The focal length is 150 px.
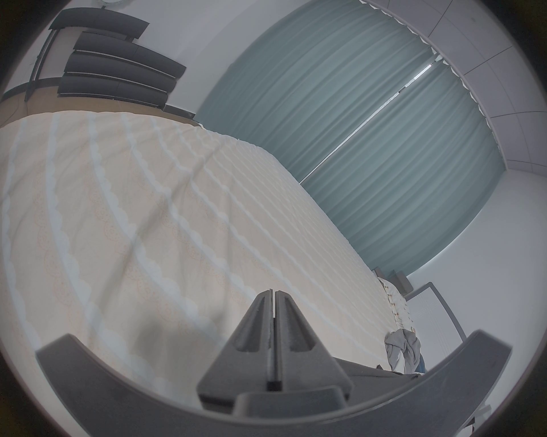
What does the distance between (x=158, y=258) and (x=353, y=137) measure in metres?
1.585

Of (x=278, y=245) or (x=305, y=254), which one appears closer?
(x=278, y=245)

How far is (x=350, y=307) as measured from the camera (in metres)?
0.394

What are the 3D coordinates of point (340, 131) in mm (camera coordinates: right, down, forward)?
(637, -826, 1195)

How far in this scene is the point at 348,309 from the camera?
0.378 meters

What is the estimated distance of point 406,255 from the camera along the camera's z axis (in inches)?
52.49

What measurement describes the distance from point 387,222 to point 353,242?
1.366ft

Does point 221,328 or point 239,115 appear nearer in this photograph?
point 221,328

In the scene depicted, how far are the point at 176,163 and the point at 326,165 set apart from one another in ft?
4.455

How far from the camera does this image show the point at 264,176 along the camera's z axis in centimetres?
61.2

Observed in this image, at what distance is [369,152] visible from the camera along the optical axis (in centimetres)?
116.8

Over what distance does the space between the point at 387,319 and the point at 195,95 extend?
295.3 centimetres

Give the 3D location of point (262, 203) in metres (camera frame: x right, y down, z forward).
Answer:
(-0.031, -0.043, 0.422)

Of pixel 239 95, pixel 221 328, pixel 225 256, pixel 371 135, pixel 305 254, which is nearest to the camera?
pixel 221 328

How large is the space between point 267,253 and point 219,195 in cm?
15.7

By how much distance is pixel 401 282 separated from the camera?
1282 mm

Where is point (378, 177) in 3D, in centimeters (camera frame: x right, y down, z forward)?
(100.7, -39.2, 120.9)

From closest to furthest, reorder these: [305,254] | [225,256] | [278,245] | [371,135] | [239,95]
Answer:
[225,256]
[278,245]
[305,254]
[371,135]
[239,95]

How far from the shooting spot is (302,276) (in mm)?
326

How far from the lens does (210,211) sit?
252mm

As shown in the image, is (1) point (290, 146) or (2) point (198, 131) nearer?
(2) point (198, 131)

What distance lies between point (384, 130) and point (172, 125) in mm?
1617

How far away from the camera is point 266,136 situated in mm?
1455
